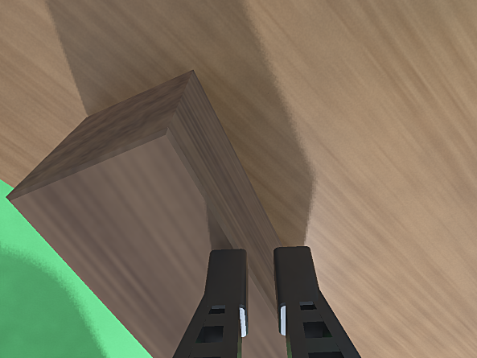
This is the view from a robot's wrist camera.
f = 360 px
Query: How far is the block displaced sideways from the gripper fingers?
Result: Left by 2.8 centimetres
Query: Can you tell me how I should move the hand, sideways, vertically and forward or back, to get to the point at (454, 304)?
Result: Right by 11.2 centimetres / down by 9.5 centimetres / forward by 6.7 centimetres
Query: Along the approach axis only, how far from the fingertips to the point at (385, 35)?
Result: 6.3 centimetres
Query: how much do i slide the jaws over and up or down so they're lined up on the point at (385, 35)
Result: Right by 4.8 centimetres / up by 5.1 centimetres
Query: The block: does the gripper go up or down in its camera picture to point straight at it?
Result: Up
